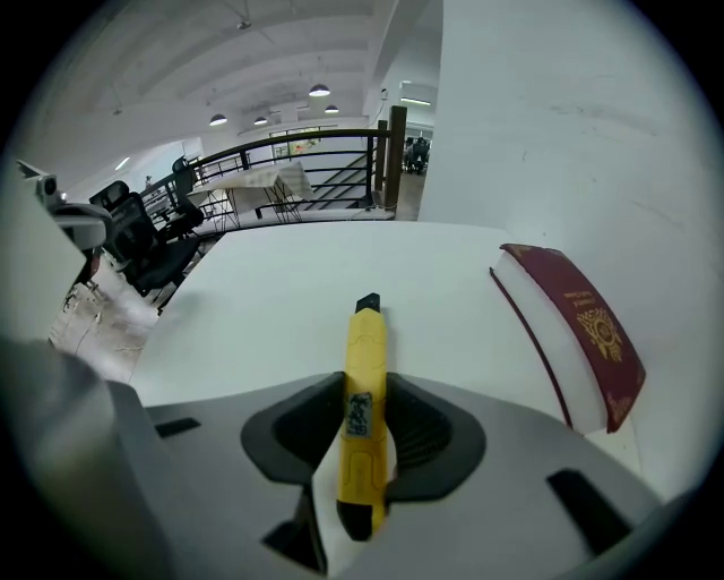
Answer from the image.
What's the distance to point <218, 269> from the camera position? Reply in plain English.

The photo places point <218, 269> at a depth of 22.0 centimetres.

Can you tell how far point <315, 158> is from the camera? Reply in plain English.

Measured from the camera, point <315, 158> is 187.3 centimetres away.

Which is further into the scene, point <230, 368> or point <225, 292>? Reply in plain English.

Between point <230, 368> and point <225, 292>, the more distant from the lens is point <225, 292>.

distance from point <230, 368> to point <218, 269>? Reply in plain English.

The Euclidean distance from point <230, 368> to point <218, 269> measures 17.8 centimetres.

